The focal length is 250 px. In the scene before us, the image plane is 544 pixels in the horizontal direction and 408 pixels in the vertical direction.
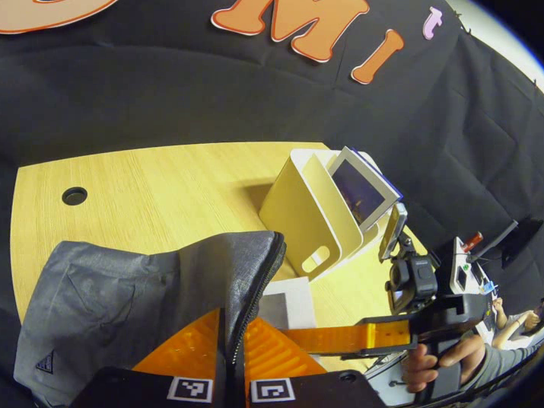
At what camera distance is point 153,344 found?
25.6 centimetres

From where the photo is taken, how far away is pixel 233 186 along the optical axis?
620 millimetres

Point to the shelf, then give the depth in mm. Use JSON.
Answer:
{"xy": [306, 215], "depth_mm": 468}

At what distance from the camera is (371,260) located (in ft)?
2.165

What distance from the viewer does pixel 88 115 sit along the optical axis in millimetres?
376

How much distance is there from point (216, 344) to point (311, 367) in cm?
4.4

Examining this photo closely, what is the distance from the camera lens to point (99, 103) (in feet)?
1.217

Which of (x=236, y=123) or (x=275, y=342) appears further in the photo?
(x=236, y=123)

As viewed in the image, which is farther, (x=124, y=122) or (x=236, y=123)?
(x=236, y=123)

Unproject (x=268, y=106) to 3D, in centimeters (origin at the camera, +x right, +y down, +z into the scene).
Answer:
(0.2, -33.3, 68.7)

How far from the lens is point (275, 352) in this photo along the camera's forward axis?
0.288 feet

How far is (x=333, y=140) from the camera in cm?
110.3

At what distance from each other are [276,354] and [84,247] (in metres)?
0.358

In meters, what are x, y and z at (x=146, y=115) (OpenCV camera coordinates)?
(-0.281, -0.243, 0.479)

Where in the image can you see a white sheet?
(289,302)

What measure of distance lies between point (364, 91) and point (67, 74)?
0.960 m

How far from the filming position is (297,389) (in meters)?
0.056

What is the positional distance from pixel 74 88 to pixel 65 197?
0.849 feet

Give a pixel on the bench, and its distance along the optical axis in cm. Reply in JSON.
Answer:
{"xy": [166, 182], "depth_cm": 52.6}

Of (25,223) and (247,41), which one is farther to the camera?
(247,41)
